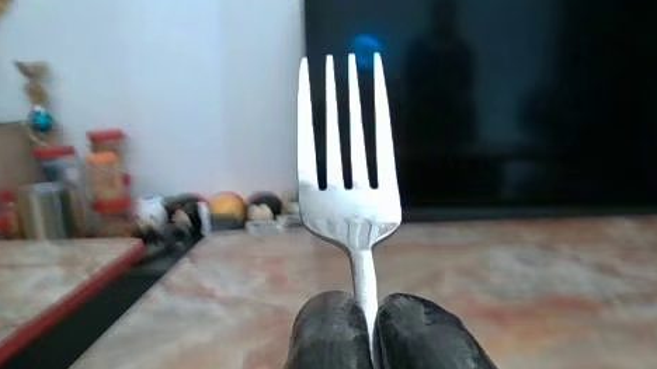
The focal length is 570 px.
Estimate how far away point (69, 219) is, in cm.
138.7
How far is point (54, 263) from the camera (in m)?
0.843
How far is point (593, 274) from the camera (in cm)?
63.6
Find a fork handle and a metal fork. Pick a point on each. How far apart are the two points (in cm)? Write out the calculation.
Fork handle: pixel (361, 258), depth ≈ 11.6 cm
Metal fork: pixel (355, 218), depth ≈ 12.3 cm
Difference in the image plane ≈ 0.9 cm
Depth difference = 12.3 - 11.6 = 0.7 cm
Straight-line distance = sqrt(difference in the image plane^2 + depth difference^2) = sqrt(0.9^2 + 0.7^2) = 1.1 cm
